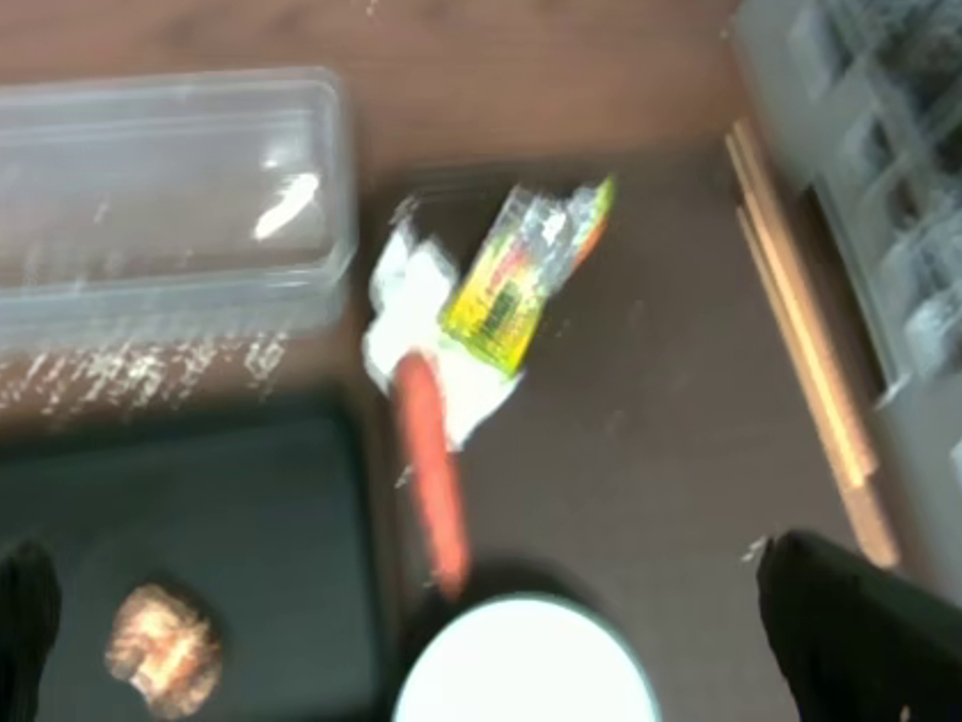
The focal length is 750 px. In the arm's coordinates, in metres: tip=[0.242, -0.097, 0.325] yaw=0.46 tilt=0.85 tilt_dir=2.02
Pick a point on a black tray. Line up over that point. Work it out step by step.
Black tray: pixel (204, 503)
Where the gripper would land: (399, 609)
Gap right in the image ≈ -0.112 m
Gap up in the image ≈ 0.055 m
Image right, in the arm's axes = (cos(yaw), sin(yaw)) = (cos(0.46), sin(0.46)) = (0.896, 0.444)
Image up, in the arm's axes = (-sin(yaw), cos(yaw)) = (-0.444, 0.896)
Move = gap right × image right + gap up × image up = -0.112 × (0.896, 0.444) + 0.055 × (-0.444, 0.896) = (-0.125, 0.000) m
Target = tip + move = (0.242, -0.097) + (-0.125, 0.000) = (0.117, -0.097) m
Distance to move = √((-0.125)² + 0.000²) = 0.125 m
Lined up before the move (within 0.02 m)? 0.125 ≥ 0.02, so no
